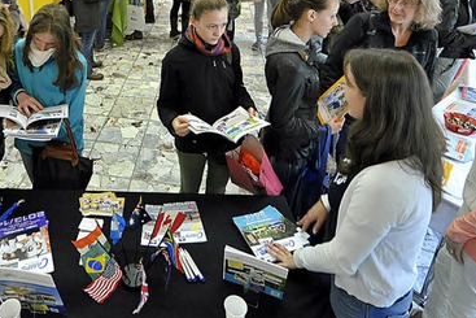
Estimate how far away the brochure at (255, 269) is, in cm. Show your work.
Edge pixels: (222, 262), (285, 286)
True size ≈ 23.0 cm
Apparent size = √((285 − 222)² + (286 − 262)²) = 67 px
Focal length ≈ 440 px
Distance from the camera = focal length × true size / apparent size = 440 × 23.0 / 67 = 151.0 cm
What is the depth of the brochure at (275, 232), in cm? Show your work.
Edge pixels: (255, 257), (306, 232)
True size ≈ 23.2 cm
Apparent size = √((306 − 255)² + (257 − 232)²) = 57 px
Distance from the camera = focal length × true size / apparent size = 440 × 23.2 / 57 = 179.1 cm
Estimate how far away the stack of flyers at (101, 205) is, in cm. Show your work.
Edge pixels: (79, 203), (124, 203)
True size ≈ 20.4 cm
Apparent size = 124 − 79 = 45 px
Distance from the camera = focal length × true size / apparent size = 440 × 20.4 / 45 = 199.5 cm
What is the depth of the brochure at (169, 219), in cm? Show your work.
Edge pixels: (140, 235), (204, 229)
True size ≈ 27.3 cm
Apparent size = √((204 − 140)² + (235 − 229)²) = 64 px
Distance from the camera = focal length × true size / apparent size = 440 × 27.3 / 64 = 187.7 cm
